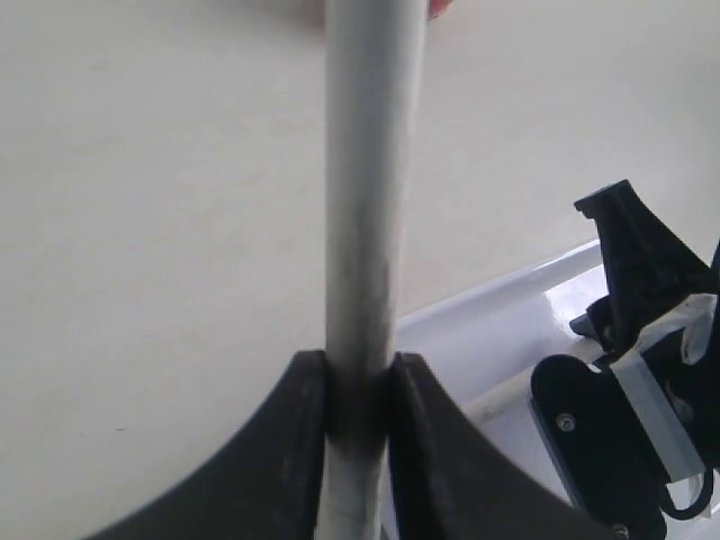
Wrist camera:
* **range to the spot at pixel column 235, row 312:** 31.6 cm
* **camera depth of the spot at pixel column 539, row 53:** 50.2 cm
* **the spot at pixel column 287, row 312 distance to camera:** 32.4 cm
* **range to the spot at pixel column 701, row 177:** 47.7 cm
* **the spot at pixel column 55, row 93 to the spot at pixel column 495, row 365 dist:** 32.4 cm
